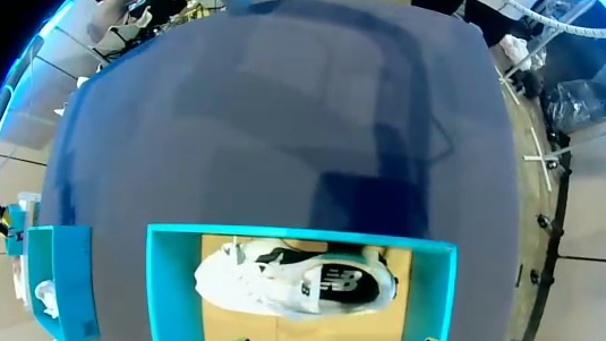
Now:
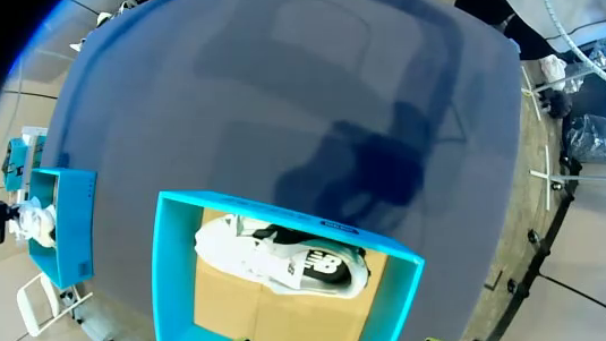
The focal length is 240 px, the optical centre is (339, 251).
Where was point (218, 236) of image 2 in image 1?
[218, 268]
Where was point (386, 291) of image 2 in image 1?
[419, 298]
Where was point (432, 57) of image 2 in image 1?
[403, 54]
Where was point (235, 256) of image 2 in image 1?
[240, 289]
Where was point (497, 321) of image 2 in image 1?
[529, 316]
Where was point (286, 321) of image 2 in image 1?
out of view
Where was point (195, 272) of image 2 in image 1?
[201, 316]
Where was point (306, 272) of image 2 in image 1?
[324, 294]
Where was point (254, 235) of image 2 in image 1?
[257, 260]
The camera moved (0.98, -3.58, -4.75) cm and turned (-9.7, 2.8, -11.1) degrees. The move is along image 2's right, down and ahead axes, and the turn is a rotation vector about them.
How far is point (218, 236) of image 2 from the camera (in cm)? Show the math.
Match in image 1: (218, 268)
Lens distortion: too large to triangulate
Estimated depth ≈ 34.0 cm
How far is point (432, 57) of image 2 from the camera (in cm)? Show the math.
Match in image 1: (403, 54)
Lens distortion: too large to triangulate
Estimated depth ≈ 34.9 cm
